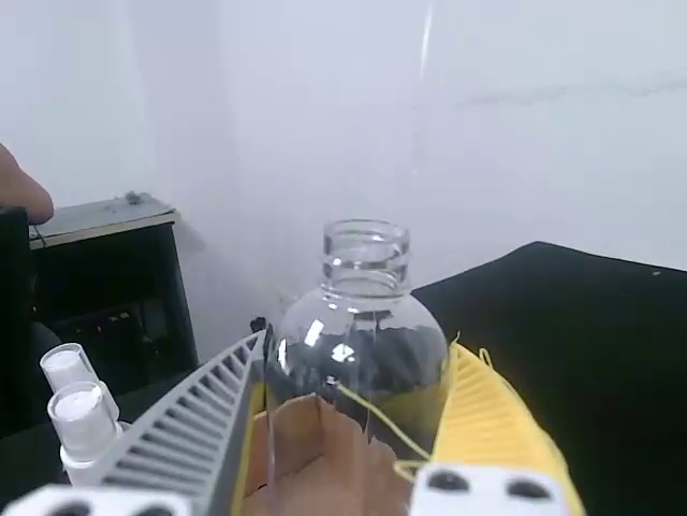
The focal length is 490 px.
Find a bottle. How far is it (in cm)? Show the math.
Pixel: (356, 349)
Edges: (265, 367), (447, 367)
Apparent span = 447 - 265 = 182 px
Physical span ~ 4.6 cm
Depth = focal length * physical span / apparent span = 490 * 4.6 / 182 = 12.4 cm
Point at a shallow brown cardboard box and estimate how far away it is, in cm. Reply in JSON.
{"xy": [333, 473], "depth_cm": 12.1}
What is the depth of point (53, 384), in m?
0.20
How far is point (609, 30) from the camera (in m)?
0.59
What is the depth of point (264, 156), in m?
1.26
